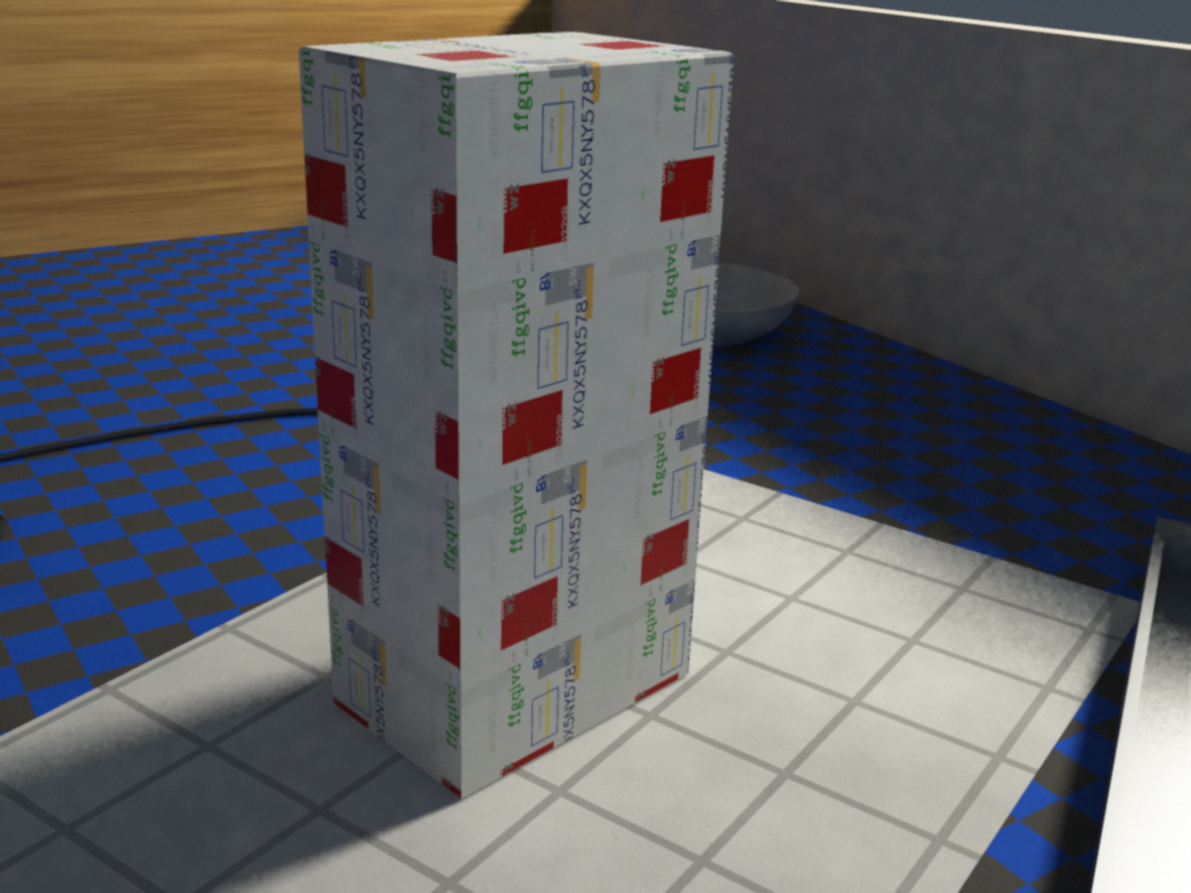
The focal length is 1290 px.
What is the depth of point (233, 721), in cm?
36.1
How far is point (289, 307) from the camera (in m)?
0.72
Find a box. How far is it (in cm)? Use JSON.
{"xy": [510, 378], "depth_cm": 29.9}
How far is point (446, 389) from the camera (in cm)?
29.2
